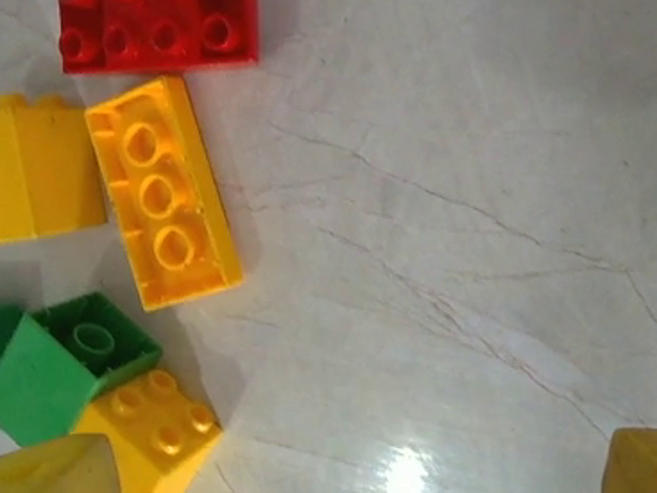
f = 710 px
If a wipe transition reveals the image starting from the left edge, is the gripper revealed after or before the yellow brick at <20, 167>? After
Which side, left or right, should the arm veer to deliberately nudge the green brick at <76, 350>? Left
